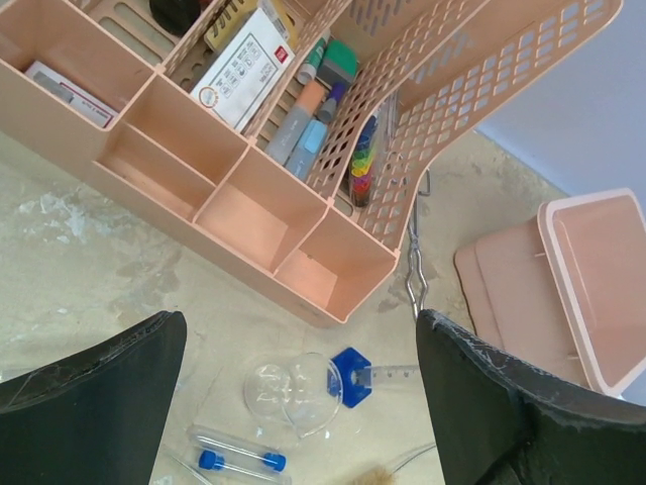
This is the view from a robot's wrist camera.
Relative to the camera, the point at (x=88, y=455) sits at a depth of 3.3 inches.
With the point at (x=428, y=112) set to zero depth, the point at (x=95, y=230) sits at -6.8 inches.
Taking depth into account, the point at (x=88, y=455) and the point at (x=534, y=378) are 3.6 inches apart.
